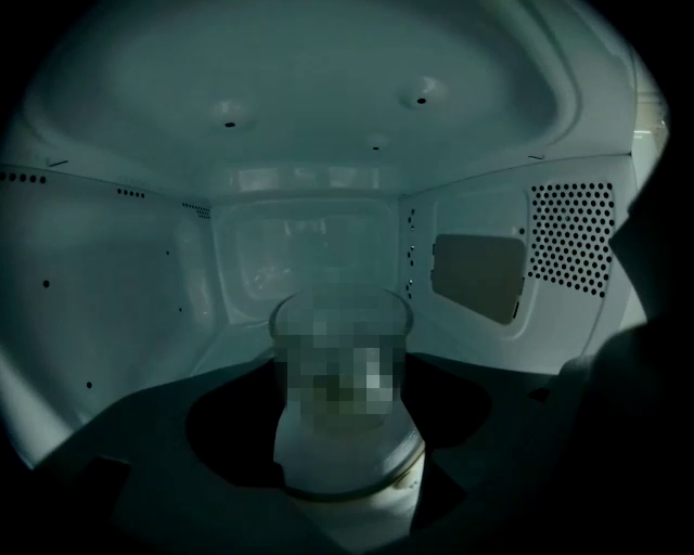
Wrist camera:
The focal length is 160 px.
Measure pixel x=255, y=162 to pixel x=255, y=144, straight line. Report lengths in centimetres. Roughly 3.3cm in a straight line.
depth of pixel x=287, y=136
Report lengths in centimetres. 10.6cm from the camera.
In this picture, how far from the camera is pixel x=329, y=401? Report lengths in centimetres. 7.8cm.
Quick one: depth of pixel x=255, y=162? Report lengths in centimetres. Around 13.9cm.
Which of the two, pixel x=301, y=408 or pixel x=255, y=144, is further from the camera? Pixel x=255, y=144, I'd say.
